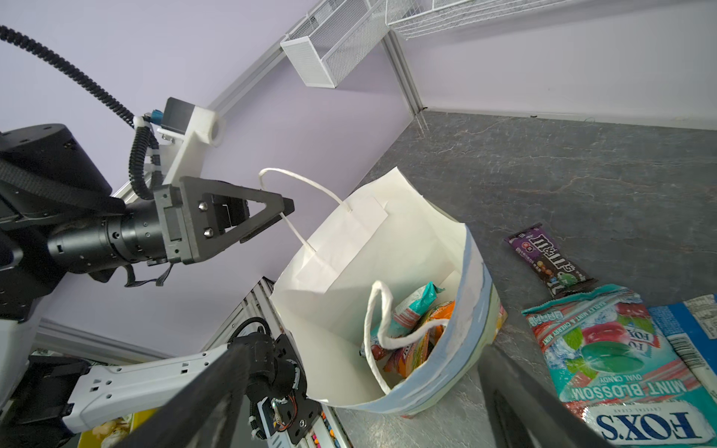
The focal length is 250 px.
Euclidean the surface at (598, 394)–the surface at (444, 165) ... 48 cm
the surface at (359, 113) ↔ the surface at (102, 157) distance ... 58 cm
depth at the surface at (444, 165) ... 64 cm
